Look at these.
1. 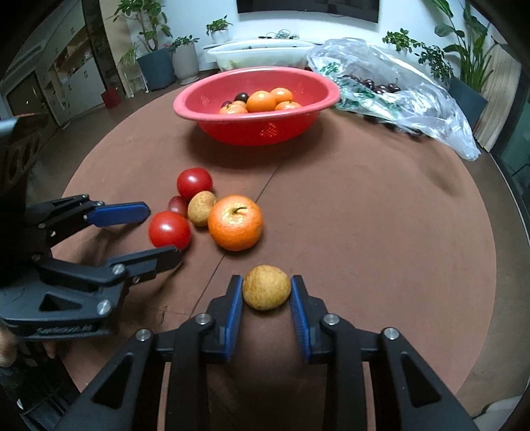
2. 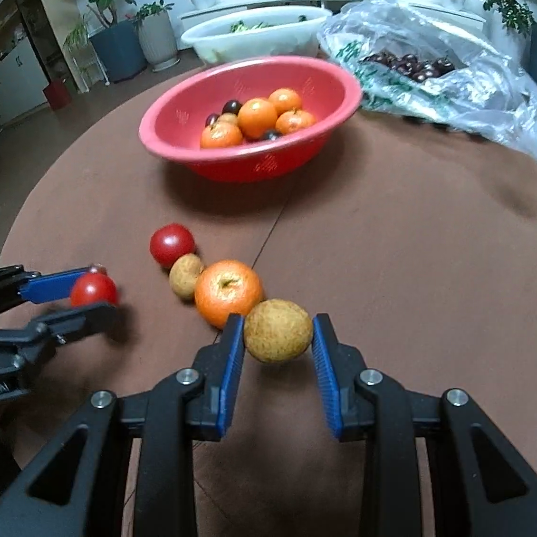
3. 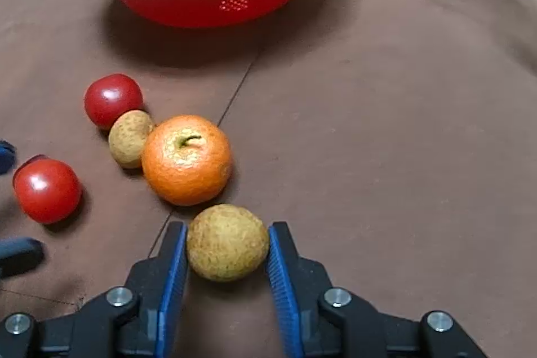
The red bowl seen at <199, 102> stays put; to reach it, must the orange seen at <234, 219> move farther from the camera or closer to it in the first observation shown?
farther
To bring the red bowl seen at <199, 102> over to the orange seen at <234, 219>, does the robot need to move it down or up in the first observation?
down
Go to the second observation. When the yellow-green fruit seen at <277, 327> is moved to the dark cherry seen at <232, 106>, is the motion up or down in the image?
up
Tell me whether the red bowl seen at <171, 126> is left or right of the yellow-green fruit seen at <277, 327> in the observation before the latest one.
left
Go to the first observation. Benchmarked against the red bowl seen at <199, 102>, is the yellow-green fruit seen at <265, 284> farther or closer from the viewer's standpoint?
closer
